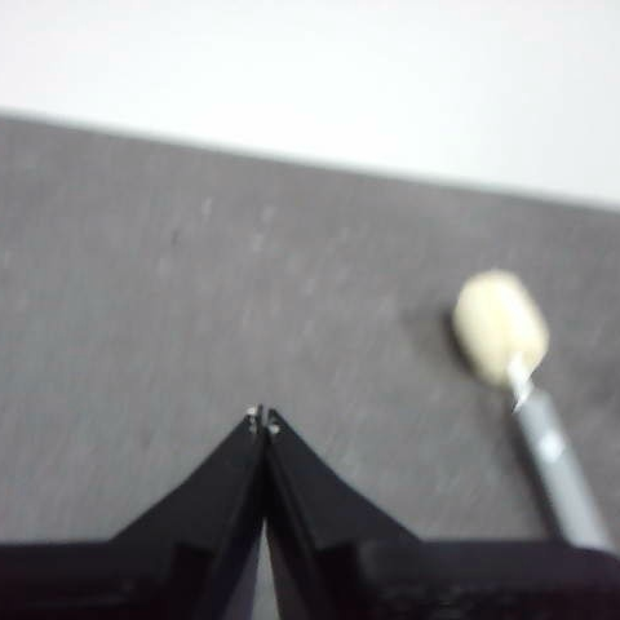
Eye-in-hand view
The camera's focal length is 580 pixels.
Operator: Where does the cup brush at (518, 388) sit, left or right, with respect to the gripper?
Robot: right
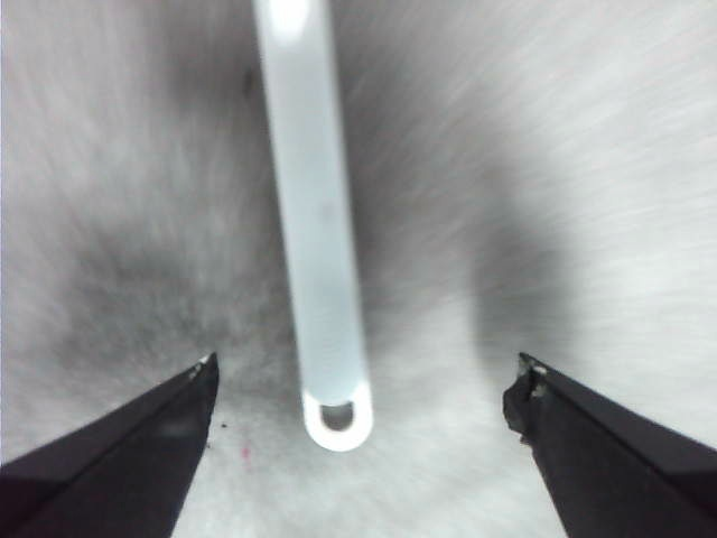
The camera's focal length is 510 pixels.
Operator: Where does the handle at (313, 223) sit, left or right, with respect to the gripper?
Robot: left
